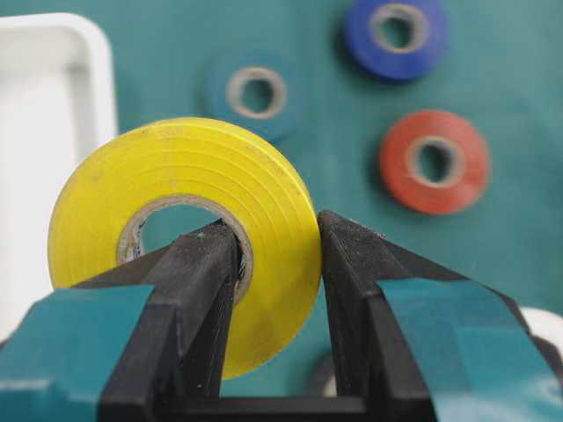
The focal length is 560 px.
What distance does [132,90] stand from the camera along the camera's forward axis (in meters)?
0.431

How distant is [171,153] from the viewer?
0.139m

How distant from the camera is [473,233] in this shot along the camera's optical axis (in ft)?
1.383

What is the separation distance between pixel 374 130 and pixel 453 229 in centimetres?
9.6

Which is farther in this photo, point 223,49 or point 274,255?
point 223,49

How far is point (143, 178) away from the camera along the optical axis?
14.1 centimetres

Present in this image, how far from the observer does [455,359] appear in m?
0.074

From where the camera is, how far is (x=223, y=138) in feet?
0.456

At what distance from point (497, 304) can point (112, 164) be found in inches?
3.77

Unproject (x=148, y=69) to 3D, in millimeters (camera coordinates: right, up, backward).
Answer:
(-97, 106, -432)

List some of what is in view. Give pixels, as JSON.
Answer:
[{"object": "yellow tape", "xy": [189, 229]}]

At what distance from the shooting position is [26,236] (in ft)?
1.379

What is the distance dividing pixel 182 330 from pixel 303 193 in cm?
6.2

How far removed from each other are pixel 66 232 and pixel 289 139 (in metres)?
0.298

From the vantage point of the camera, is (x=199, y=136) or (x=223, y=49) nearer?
(x=199, y=136)

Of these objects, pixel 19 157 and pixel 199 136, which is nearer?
pixel 199 136

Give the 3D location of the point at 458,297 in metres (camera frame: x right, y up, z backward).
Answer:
(0.030, -0.015, -0.089)

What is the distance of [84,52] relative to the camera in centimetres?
41.4
